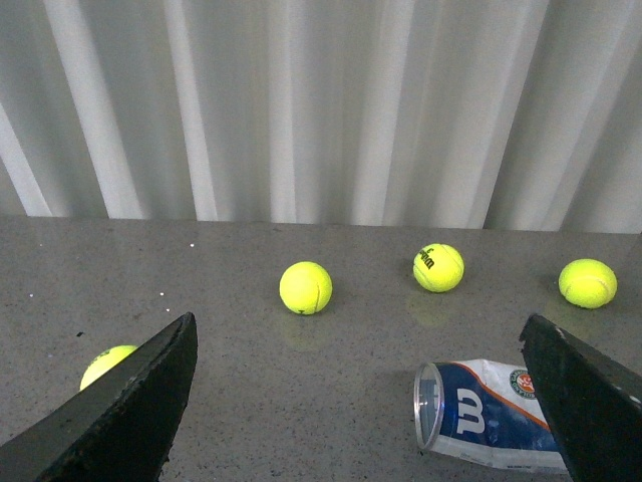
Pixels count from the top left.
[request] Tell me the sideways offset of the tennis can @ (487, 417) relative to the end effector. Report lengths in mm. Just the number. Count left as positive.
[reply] -130
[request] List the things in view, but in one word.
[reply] Tennis
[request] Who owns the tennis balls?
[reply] Can't tell from the photo.
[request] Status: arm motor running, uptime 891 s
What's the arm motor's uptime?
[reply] 891 s
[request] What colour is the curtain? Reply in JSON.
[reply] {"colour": "grey"}
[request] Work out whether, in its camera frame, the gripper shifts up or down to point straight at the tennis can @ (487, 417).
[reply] down
